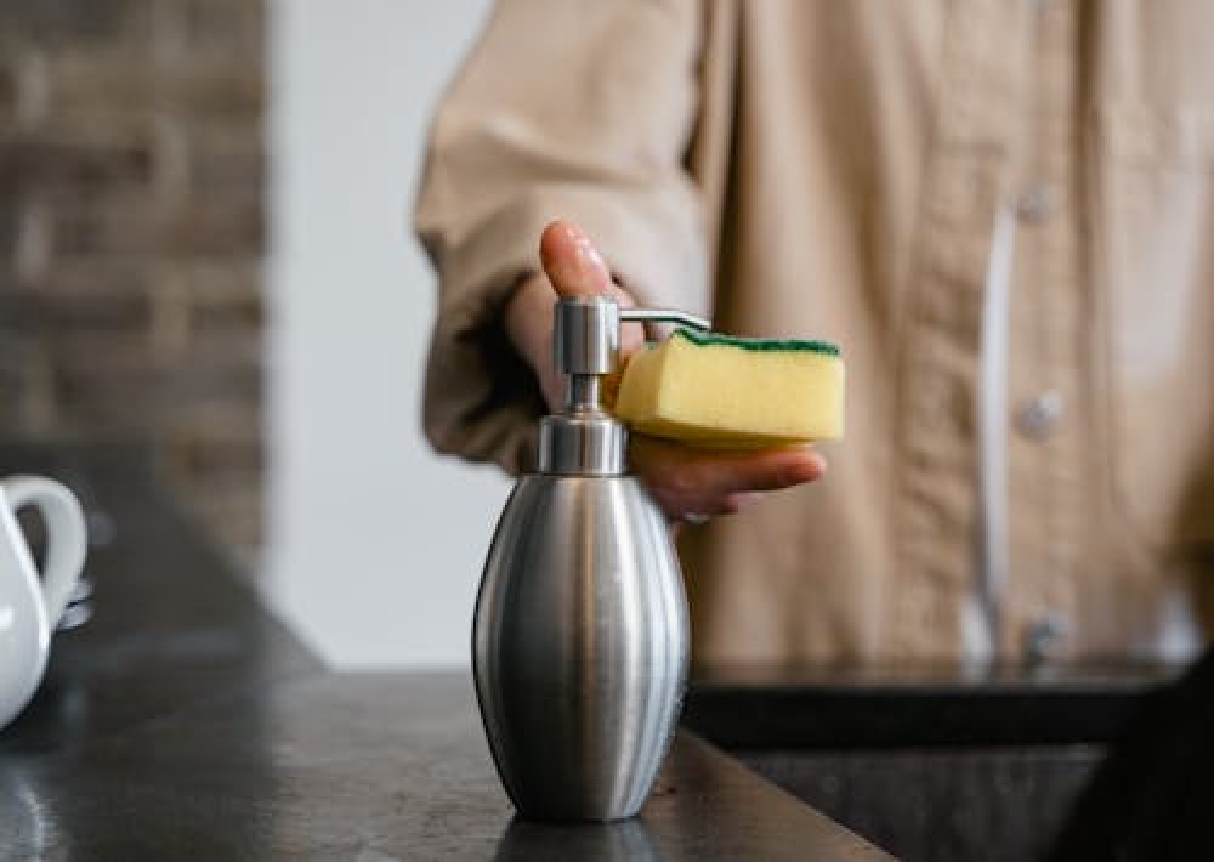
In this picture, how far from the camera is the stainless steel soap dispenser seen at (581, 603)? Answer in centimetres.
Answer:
120.3
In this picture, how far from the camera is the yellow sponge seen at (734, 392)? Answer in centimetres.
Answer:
121.5
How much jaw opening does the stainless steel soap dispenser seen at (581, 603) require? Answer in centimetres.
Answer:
7.4
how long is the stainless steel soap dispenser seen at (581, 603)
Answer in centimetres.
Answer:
18.8
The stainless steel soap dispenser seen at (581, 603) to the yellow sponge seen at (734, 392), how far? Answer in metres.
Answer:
0.095
